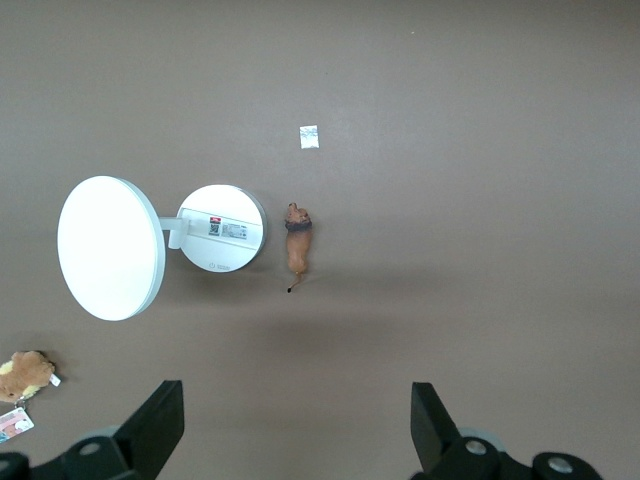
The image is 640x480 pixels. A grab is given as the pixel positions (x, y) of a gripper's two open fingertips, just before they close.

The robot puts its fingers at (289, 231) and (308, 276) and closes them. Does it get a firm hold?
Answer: No

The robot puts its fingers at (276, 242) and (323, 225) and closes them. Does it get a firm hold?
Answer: Yes

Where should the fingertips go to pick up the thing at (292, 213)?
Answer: [[279, 238], [318, 239]]

